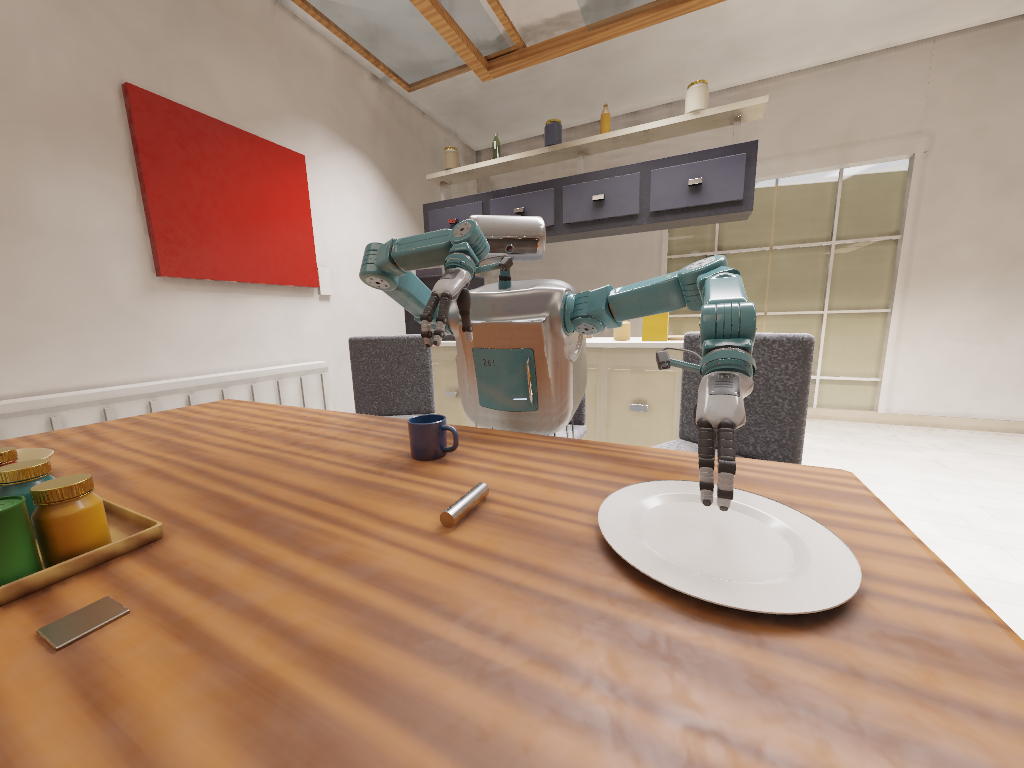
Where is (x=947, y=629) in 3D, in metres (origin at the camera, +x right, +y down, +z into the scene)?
(0.386, 0.218, 0.331)

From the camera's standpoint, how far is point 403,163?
3.554 metres

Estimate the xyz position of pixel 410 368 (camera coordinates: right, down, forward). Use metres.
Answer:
(-0.586, -0.090, 2.155)

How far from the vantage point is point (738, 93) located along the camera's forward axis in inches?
137.10

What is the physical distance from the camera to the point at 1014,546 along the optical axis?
1.624 meters

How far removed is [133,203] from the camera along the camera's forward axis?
1.867 metres

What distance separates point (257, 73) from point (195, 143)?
725 mm

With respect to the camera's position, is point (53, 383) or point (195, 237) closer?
point (53, 383)

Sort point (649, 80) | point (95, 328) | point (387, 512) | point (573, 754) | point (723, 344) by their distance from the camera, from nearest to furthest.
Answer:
point (573, 754), point (723, 344), point (387, 512), point (95, 328), point (649, 80)

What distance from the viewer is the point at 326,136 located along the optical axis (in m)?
2.810

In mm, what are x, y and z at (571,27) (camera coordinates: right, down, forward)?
(435, -2606, 2728)

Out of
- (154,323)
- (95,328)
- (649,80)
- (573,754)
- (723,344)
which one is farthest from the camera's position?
(649,80)

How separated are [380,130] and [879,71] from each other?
4.198m

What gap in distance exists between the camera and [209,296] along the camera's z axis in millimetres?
2181

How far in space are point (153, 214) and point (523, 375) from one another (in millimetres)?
2201

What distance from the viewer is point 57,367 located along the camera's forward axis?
5.476 feet

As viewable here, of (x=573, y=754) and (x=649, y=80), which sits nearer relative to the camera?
(x=573, y=754)

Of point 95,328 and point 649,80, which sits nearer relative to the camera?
point 95,328

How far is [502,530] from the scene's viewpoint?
505mm

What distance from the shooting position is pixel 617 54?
3022mm

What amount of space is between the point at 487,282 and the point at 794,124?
3.404 meters

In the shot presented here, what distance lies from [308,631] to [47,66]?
2.713 metres

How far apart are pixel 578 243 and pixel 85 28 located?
3.778 meters
